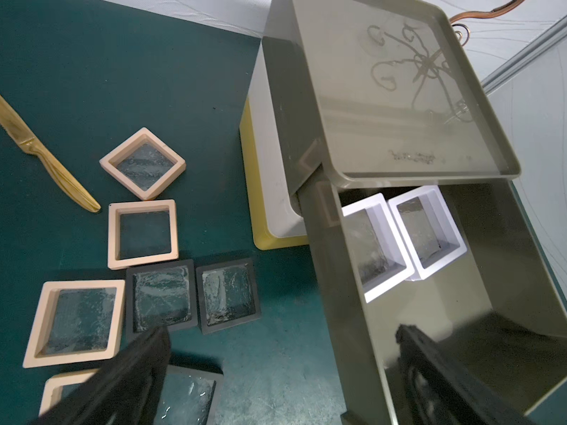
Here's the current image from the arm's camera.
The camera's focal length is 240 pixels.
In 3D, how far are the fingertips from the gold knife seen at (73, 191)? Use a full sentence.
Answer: The Euclidean distance from the gripper fingertips to the gold knife seen at (73, 191) is 30.9 cm.
